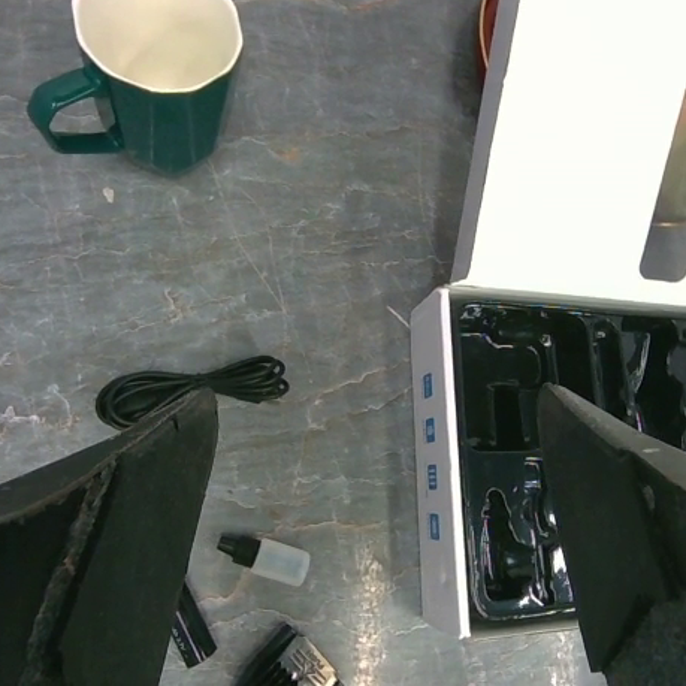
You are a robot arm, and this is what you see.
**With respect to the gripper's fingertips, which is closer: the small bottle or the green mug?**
the small bottle

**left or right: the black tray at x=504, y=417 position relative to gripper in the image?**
right

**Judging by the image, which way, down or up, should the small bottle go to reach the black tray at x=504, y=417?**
up

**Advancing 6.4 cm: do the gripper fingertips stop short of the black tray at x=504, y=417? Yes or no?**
yes

